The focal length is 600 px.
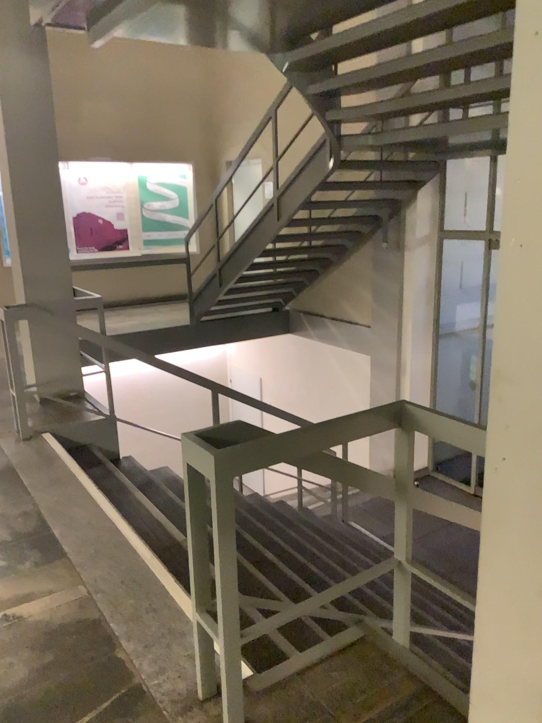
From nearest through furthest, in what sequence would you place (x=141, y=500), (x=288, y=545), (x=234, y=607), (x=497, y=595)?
(x=497, y=595) → (x=234, y=607) → (x=141, y=500) → (x=288, y=545)

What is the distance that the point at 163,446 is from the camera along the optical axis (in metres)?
4.61

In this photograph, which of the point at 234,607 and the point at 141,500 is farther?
the point at 141,500

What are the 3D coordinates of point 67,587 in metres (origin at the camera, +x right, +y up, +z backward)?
(-0.84, -0.97, -2.47)

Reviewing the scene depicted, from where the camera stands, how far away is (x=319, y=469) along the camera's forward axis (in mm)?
1790

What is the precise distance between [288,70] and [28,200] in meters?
2.20

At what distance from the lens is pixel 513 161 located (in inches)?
40.6

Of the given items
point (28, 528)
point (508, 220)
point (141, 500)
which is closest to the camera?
point (508, 220)

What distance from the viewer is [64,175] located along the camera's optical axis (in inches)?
184

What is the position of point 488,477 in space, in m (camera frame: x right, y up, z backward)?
(0.43, -0.24, -1.17)

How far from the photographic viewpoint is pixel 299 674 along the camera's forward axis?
79.3 inches

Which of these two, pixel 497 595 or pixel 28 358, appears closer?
pixel 497 595

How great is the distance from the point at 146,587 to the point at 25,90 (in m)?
3.80

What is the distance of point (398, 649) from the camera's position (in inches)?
79.4

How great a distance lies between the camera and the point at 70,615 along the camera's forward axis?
7.54ft

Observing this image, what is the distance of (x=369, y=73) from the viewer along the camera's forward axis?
3.99m

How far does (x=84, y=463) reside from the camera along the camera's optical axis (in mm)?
3877

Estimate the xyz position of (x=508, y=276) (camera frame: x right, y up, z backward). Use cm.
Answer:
(43, 14, -108)

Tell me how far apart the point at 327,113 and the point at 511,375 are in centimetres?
409

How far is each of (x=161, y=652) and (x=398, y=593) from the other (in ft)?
2.82

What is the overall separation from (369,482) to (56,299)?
11.3ft

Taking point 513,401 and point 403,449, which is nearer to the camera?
point 513,401

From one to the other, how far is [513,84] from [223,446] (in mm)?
1156
